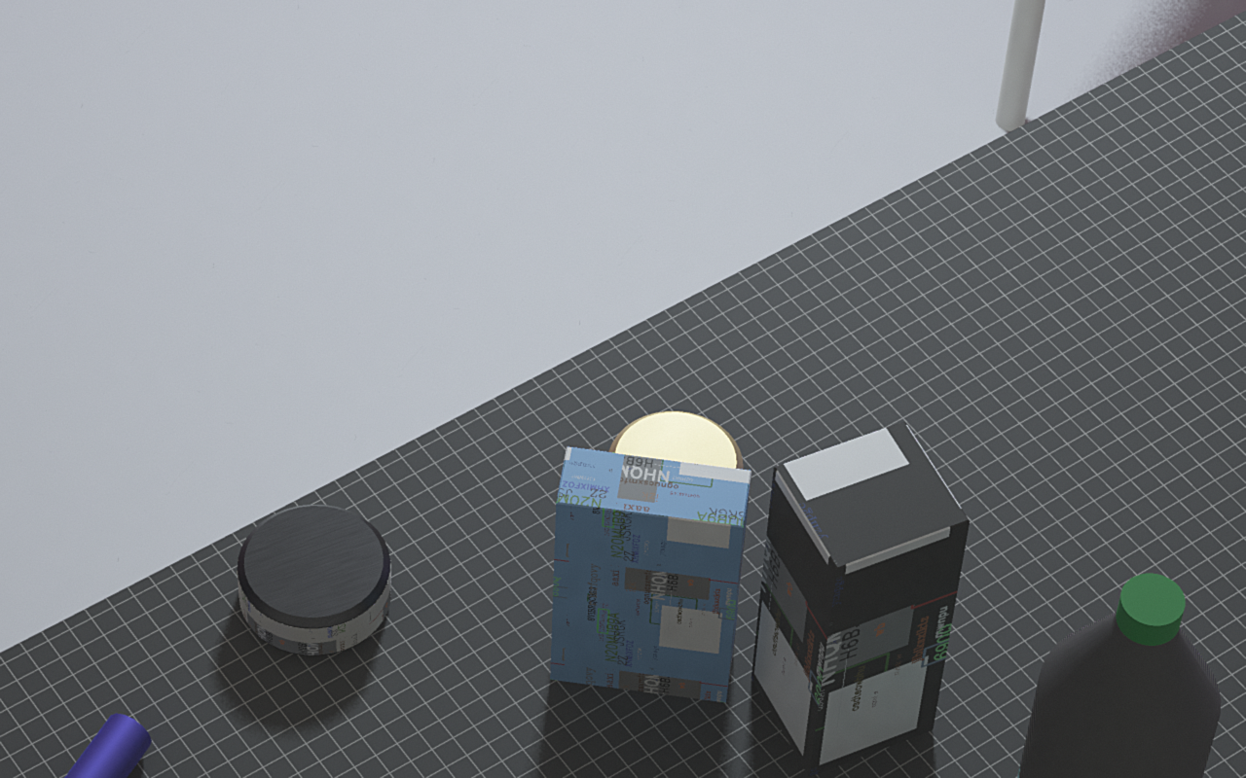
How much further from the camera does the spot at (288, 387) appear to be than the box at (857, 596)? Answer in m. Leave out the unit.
1.39
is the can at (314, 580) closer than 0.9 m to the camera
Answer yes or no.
no
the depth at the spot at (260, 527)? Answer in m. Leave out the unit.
2.08
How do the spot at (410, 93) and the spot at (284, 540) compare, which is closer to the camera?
spot at (284, 540)
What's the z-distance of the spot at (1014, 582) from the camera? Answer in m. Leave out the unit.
2.12
